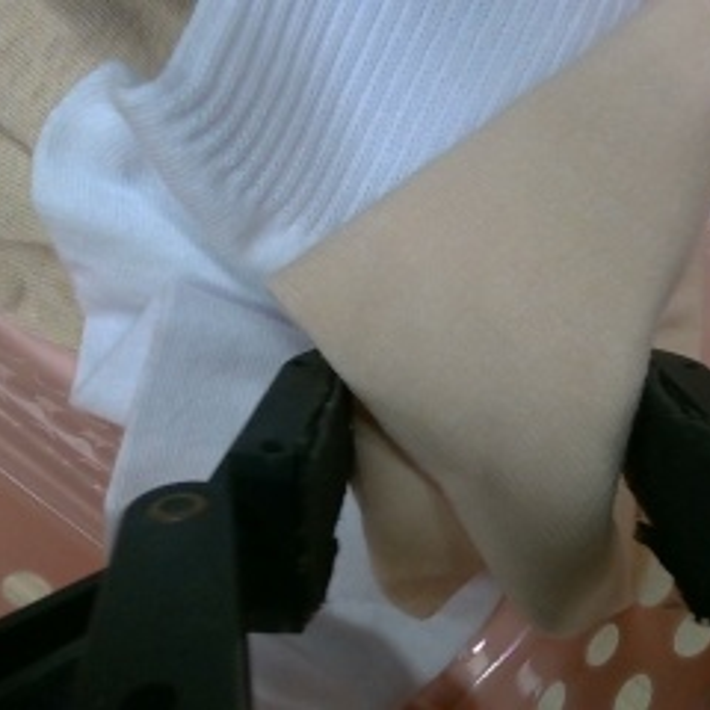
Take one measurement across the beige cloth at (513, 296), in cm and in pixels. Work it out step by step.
Real size ~ 4.3 cm
Edges: (308, 254), (656, 326)
Size in pixels = sqrt((656 - 308)**2 + (326 - 254)**2) = 355 px
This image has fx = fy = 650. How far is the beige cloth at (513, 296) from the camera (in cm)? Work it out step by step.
Distance from the camera = focal length * real size / size in pixels = 650 * 4.3 / 355 = 7.9 cm
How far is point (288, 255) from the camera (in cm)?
10.2
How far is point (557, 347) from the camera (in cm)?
7.7
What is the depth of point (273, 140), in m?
0.097
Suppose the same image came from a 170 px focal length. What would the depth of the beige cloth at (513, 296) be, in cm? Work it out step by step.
Distance from the camera = focal length * real size / size in pixels = 170 * 4.3 / 355 = 2.1 cm
